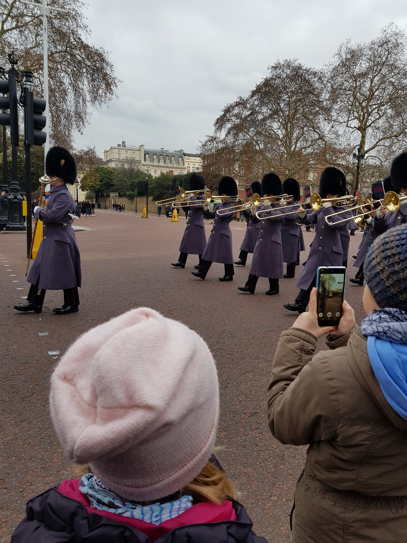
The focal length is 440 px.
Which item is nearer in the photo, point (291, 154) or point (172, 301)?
point (172, 301)

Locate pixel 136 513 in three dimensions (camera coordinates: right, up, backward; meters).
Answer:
(-0.14, -0.52, -0.96)

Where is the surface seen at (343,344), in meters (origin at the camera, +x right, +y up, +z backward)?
(0.47, -0.24, -1.49)

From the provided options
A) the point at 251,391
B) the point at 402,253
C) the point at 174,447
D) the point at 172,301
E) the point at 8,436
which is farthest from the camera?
the point at 172,301

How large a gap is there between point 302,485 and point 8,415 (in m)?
2.33

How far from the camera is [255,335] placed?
16.1ft

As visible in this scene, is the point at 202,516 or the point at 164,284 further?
the point at 164,284

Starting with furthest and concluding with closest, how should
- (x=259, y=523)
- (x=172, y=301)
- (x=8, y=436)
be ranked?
(x=172, y=301), (x=8, y=436), (x=259, y=523)

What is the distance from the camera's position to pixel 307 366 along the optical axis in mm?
1237

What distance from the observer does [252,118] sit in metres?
36.9

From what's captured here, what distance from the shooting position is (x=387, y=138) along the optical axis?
102 feet

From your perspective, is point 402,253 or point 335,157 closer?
point 402,253

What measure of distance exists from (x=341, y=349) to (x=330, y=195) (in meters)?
5.77

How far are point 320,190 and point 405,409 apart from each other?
605cm

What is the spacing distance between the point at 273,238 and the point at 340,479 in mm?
6146

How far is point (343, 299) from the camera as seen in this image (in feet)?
4.98

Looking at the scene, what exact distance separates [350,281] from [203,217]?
338 centimetres

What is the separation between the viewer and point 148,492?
965 millimetres

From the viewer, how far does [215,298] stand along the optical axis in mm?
6867

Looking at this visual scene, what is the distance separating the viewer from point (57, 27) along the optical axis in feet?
73.7

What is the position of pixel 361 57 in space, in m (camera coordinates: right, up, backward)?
(10.98, 14.86, -30.86)

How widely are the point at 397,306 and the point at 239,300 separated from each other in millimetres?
5644

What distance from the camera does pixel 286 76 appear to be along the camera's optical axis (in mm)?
34875
